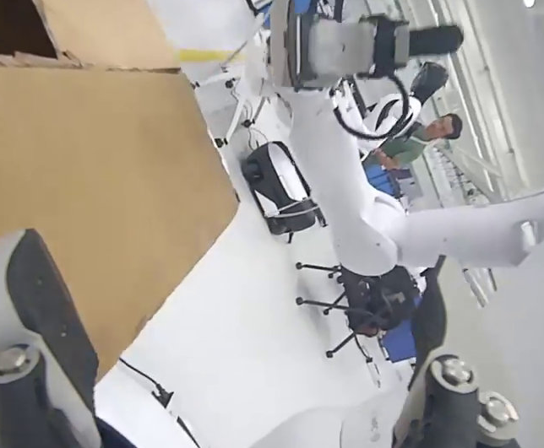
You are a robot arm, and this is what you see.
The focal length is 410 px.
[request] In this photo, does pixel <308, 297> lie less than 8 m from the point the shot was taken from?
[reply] Yes
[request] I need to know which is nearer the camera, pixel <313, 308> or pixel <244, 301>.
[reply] Pixel <244, 301>
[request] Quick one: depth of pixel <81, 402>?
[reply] About 0.08 m
